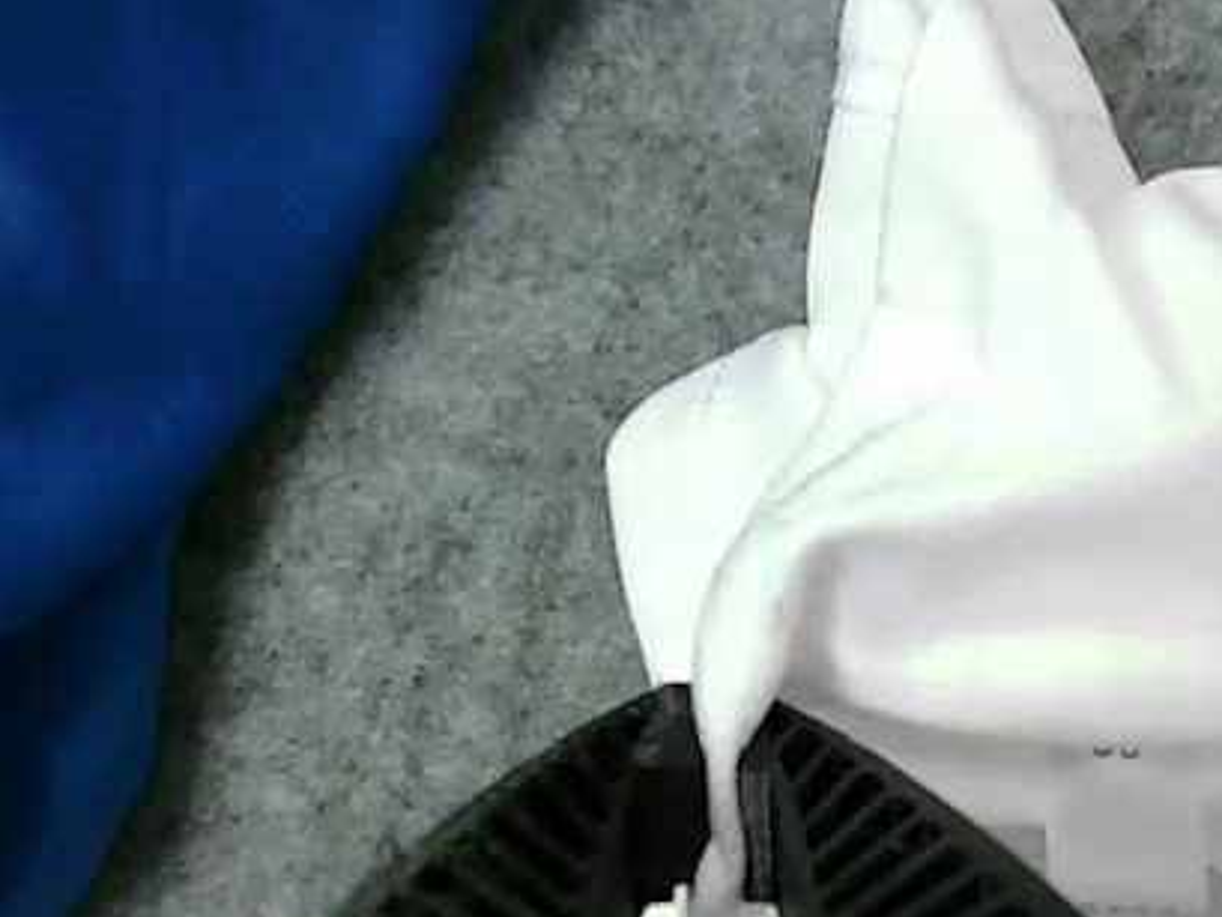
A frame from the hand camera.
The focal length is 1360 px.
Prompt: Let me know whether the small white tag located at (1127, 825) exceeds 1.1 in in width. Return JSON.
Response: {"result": false}

